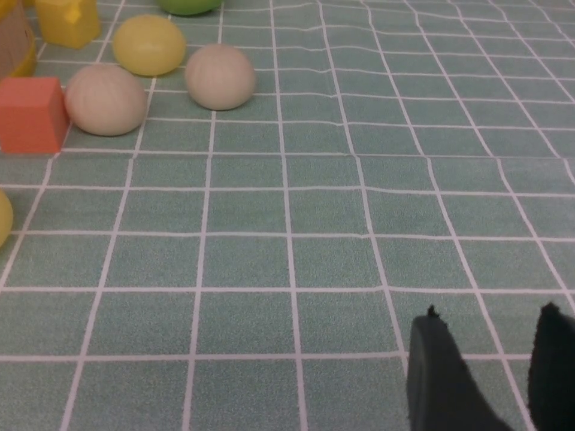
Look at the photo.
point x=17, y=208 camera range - 31.0 centimetres
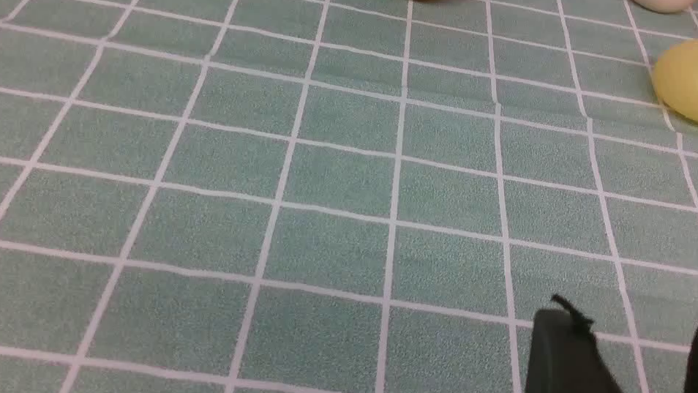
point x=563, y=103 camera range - 35.0 centimetres
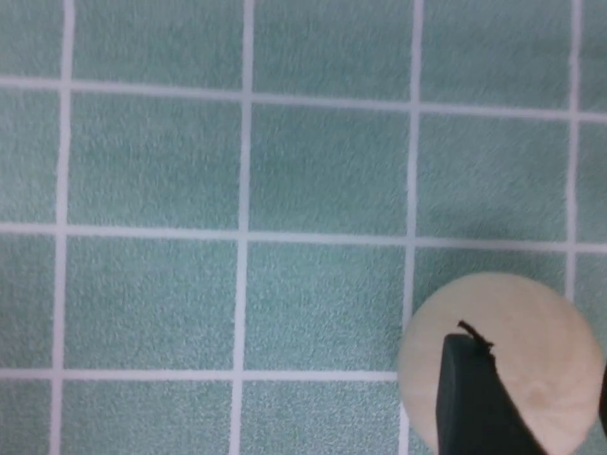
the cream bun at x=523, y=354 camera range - 14.1 centimetres
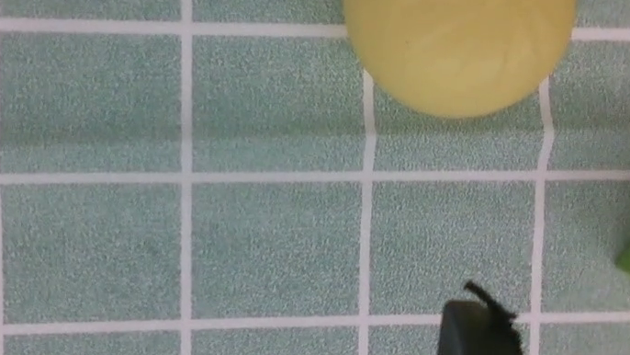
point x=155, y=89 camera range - 21.5 centimetres
